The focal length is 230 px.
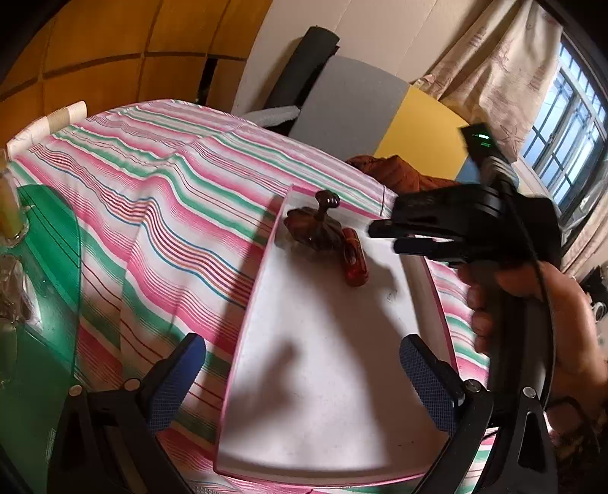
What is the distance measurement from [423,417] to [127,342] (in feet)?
0.807

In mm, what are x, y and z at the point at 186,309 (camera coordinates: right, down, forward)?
(-86, 32, 156)

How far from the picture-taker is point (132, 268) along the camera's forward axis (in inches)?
5.86

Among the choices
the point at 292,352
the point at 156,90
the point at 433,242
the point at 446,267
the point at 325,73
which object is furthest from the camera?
the point at 325,73

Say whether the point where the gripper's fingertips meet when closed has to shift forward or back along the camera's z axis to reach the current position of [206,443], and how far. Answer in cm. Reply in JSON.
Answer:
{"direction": "back", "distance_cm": 2.4}

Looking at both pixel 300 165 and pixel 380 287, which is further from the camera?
pixel 300 165

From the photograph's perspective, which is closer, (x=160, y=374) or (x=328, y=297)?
(x=160, y=374)

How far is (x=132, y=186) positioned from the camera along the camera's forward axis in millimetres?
223

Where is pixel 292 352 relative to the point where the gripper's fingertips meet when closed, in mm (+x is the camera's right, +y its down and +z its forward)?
(-7, 30, 38)

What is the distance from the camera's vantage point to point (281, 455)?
0.371 feet

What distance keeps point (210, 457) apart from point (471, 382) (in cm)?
14.8

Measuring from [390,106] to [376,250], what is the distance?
2.841 ft

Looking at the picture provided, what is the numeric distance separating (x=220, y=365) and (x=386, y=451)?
0.142m

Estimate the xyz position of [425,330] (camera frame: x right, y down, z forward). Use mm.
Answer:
(135, 70, 223)

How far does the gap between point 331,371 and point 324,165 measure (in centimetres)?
38.9

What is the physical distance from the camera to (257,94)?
1.092m

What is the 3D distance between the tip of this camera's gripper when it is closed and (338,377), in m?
0.068

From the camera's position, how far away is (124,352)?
11.6 cm

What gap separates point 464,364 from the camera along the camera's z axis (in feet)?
0.731

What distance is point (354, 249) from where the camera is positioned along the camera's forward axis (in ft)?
0.791

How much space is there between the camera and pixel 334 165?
0.460 metres

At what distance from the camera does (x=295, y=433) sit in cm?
12.7

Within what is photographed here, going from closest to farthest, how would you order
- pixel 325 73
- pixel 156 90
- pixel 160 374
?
pixel 160 374, pixel 156 90, pixel 325 73

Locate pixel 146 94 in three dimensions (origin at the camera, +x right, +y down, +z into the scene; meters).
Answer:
(-0.570, -0.626, 0.532)

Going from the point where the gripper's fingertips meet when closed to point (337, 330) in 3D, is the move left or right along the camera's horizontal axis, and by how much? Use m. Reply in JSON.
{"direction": "right", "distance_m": 0.031}

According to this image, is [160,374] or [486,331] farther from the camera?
[486,331]

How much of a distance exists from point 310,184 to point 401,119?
776 millimetres
